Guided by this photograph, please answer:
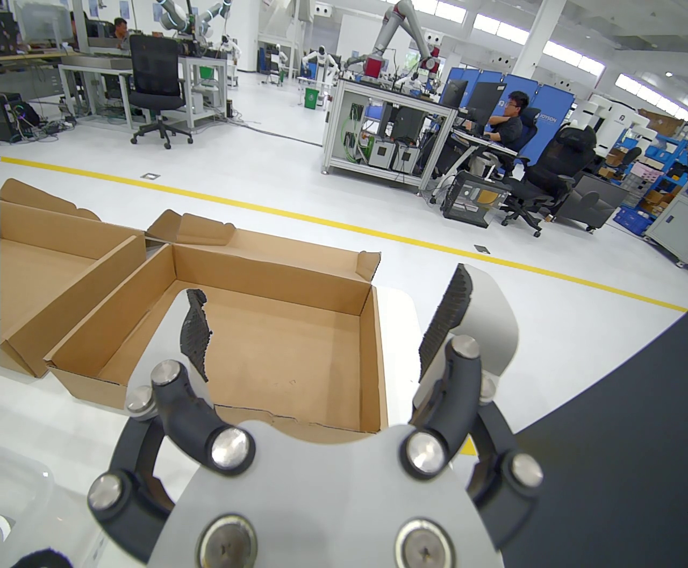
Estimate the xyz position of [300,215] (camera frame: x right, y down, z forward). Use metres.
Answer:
(-0.248, -0.457, 2.005)

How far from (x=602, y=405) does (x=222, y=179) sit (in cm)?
257.4

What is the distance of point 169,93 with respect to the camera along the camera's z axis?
255.4 cm

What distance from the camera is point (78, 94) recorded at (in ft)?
9.55

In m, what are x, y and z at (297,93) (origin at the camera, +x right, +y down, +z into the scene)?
(-0.756, -4.068, 5.663)

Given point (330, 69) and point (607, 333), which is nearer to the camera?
point (607, 333)

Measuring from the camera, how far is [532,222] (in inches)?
102.00

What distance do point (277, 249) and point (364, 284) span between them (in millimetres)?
283

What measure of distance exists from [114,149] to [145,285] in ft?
9.72

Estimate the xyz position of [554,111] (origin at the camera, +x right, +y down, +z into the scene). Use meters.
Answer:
(4.084, -2.968, 4.269)

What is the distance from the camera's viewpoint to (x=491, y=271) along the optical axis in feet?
6.26

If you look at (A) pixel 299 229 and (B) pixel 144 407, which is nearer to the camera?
(B) pixel 144 407

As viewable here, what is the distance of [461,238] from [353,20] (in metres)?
5.89

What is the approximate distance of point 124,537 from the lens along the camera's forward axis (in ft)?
0.16

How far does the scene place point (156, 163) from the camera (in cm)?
226.8

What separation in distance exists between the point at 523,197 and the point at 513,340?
10.785ft

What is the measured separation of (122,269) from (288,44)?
7281 mm

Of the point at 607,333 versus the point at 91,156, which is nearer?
the point at 607,333

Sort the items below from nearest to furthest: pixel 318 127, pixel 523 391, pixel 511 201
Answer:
pixel 523 391 < pixel 511 201 < pixel 318 127

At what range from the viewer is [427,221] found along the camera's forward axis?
231.4cm

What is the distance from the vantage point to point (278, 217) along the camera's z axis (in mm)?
1930

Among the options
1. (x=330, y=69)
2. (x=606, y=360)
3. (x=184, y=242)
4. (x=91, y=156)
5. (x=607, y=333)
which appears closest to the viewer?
(x=184, y=242)

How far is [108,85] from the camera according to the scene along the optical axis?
3.04 meters
